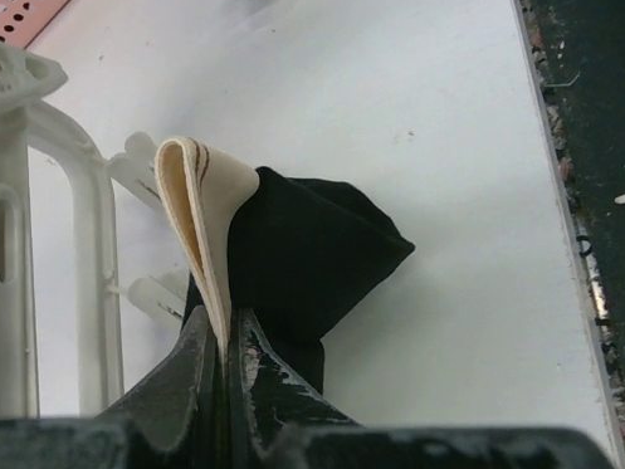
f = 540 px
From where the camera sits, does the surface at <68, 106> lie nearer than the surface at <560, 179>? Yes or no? No
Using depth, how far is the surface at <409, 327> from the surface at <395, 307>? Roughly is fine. A string stretched from the surface at <409, 327> to the surface at <395, 307> would measure 0.01 metres.
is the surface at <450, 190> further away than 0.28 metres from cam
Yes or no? No
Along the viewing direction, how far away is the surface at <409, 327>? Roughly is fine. By my estimate, the surface at <409, 327> is 0.20 metres from the camera.
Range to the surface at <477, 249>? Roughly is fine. The surface at <477, 249> has a depth from the camera of 0.19 metres.
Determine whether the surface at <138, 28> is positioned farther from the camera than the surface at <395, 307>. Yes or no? Yes
